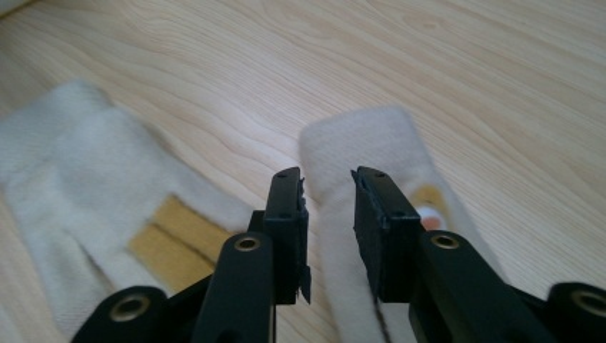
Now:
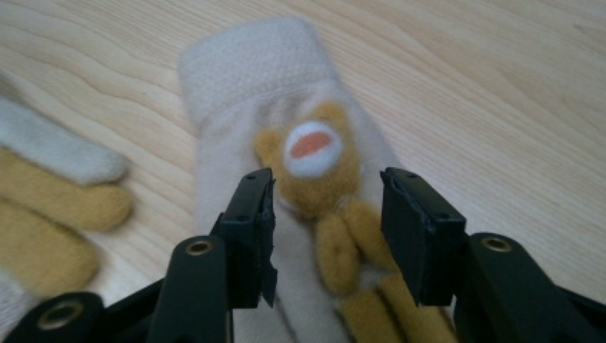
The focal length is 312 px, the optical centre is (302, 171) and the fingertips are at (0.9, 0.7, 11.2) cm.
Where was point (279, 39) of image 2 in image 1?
[387, 128]
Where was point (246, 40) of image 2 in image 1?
[362, 127]
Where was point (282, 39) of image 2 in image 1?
[390, 128]
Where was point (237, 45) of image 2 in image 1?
[355, 130]
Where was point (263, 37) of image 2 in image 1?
[375, 126]
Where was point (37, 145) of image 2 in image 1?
[197, 196]
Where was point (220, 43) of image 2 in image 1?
[340, 127]
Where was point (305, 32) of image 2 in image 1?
[405, 121]
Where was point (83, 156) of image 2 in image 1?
[229, 208]
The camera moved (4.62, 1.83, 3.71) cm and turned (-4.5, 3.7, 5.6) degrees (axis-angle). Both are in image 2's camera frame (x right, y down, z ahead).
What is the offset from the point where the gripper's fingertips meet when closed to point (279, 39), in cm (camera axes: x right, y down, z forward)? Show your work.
Match in image 1: (387, 128)
Lens distortion: small
Corrected for the turn = (387, 128) rotated by (4.5, -3.7, -5.6) degrees = (361, 96)
Shift in x = 361 - 279 = 82 px
Pixels from centre = 361 - 302 = 59 px
Depth = (focal length · move right - pixels from centre · move ahead) / shift = (312 · 4.62 - 59 · 3.71) / 82 = (1441.44 - 218.89) / 82 = 1222.55 / 82 = 14.9 cm
Right of the camera = (x - centre x) · depth / focal length = (279 - 302) · 14.9 / 312 = -1.1 cm
Down from the camera = (y - centre y) · depth / focal length = (39 - 171) · 14.9 / 312 = -6.3 cm
Offset = (right, down, depth) - fingertips = (-1.1, -6.3, 14.9) - (0.9, 0.7, 11.2) = (-2.0, -7.0, 3.7) cm
Is that point where the fingertips would close? no
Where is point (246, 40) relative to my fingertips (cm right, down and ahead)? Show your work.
Match in image 1: (362, 127)
Lens distortion: small
Corrected for the turn = (362, 127) rotated by (4.5, -3.7, -5.6) degrees = (336, 98)
Shift in x = 336 - 246 = 90 px
Pixels from centre = 336 - 302 = 34 px
Depth = (focal length · move right - pixels from centre · move ahead) / shift = (312 · 4.62 - 34 · 3.71) / 90 = (1441.44 - 126.14) / 90 = 1315.3 / 90 = 14.6 cm
Right of the camera = (x - centre x) · depth / focal length = (246 - 302) · 14.6 / 312 = -2.6 cm
Down from the camera = (y - centre y) · depth / focal length = (40 - 171) · 14.6 / 312 = -6.1 cm
Offset = (right, down, depth) - fingertips = (-2.6, -6.1, 14.6) - (0.9, 0.7, 11.2) = (-3.5, -6.8, 3.4) cm
Is that point where the fingertips would close? no
